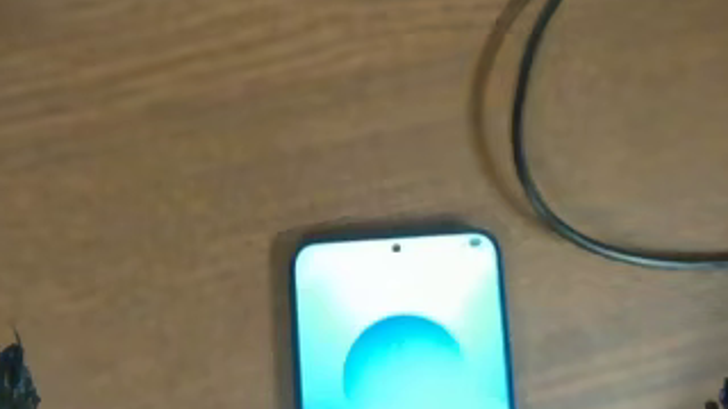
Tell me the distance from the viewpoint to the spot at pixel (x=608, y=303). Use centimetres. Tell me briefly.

28.4 centimeters from the camera.

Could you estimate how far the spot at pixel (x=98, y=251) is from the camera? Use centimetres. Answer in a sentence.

That's 26.5 centimeters.

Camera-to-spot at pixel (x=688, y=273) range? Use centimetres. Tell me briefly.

Maybe 28.9 centimeters.

